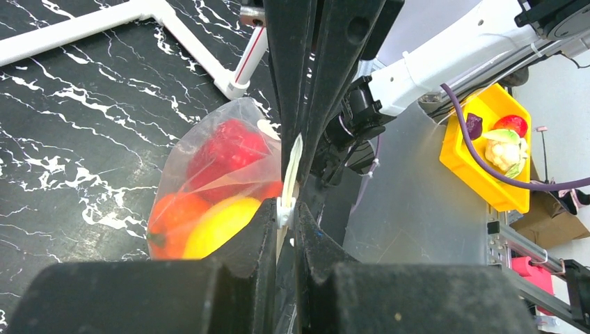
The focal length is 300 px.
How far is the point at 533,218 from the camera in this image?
184.4 cm

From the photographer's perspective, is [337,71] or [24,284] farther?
[24,284]

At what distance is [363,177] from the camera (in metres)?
0.592

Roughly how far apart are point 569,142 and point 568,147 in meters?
0.033

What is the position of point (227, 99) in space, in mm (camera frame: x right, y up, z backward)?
(-106, 119, -511)

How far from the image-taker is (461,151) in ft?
2.244

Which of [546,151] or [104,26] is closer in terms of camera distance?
[104,26]

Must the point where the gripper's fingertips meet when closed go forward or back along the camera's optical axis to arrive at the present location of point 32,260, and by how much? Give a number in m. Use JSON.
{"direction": "forward", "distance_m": 0.175}

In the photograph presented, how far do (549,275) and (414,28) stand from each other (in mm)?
723

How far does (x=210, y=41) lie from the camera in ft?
1.763

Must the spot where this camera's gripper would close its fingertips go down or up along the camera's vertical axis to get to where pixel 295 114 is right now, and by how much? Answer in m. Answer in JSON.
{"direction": "up", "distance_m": 0.042}

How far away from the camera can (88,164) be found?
381 millimetres

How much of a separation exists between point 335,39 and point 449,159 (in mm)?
691

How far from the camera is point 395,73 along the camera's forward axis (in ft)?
1.400

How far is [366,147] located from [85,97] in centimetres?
48.9

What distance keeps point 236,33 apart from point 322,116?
0.515 metres

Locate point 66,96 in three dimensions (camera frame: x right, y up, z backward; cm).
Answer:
(-29.8, 9.8, -39.6)

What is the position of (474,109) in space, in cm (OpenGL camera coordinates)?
(52.4, 17.1, -84.7)

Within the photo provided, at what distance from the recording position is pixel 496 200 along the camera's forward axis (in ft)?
2.393

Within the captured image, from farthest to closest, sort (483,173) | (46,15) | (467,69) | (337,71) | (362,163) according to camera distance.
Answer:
(483,173), (362,163), (46,15), (467,69), (337,71)

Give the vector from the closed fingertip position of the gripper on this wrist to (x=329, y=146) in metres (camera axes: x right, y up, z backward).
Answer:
(0.077, 0.061, -0.413)

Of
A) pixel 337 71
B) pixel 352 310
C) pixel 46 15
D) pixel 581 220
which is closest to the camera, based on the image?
pixel 352 310

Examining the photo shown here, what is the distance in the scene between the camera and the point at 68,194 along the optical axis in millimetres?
360

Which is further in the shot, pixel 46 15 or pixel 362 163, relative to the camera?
pixel 362 163

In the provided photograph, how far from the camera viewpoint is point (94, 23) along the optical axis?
42.5 cm

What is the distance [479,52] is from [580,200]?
2.058 meters

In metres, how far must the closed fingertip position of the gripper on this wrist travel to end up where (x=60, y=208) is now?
0.338
